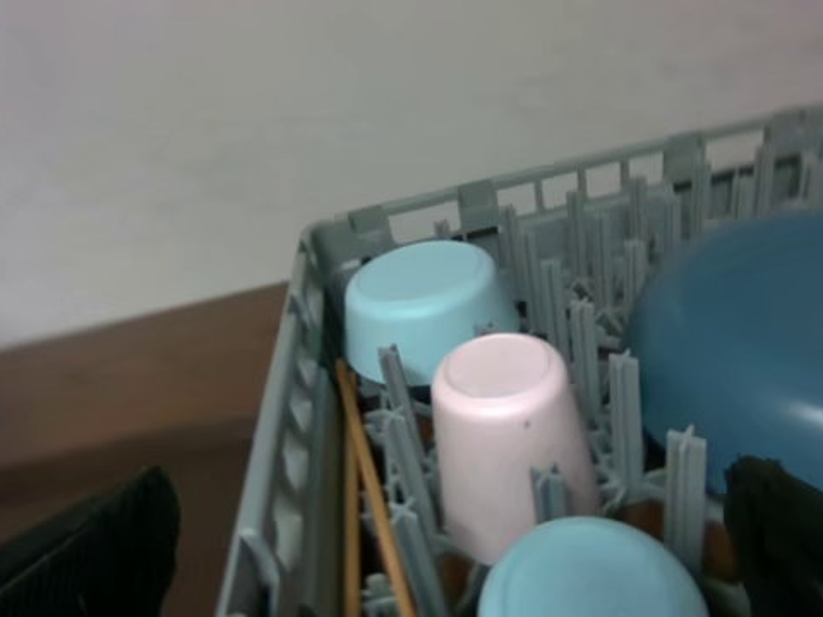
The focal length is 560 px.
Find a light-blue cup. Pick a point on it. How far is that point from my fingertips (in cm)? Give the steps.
Where the fingertips would meet: at (437, 510), depth: about 9.5 cm
Light-blue cup: at (427, 293), depth: about 32.8 cm
Ahead = object depth - fingertip depth = 32.8 - 9.5 = 23.3 cm
Right of the fingertips: about -0.6 cm
Down from the fingertips: about -4.2 cm
Distance = sqrt(ahead^2 + right^2 + down^2) = sqrt(23.3^2 + (-0.6)^2 + (-4.2)^2) = 23.7 cm
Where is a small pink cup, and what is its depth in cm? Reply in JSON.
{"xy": [506, 419], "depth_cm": 21.1}
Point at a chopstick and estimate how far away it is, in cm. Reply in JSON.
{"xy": [354, 425], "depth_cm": 33.9}
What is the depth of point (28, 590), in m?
0.062
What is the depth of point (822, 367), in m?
0.213
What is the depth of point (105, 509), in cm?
7.6
